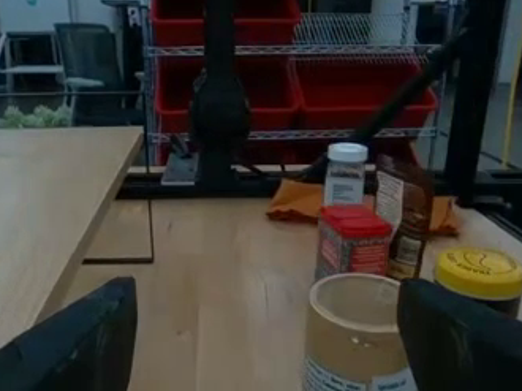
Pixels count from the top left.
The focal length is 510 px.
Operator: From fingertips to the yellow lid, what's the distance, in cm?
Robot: 23.0
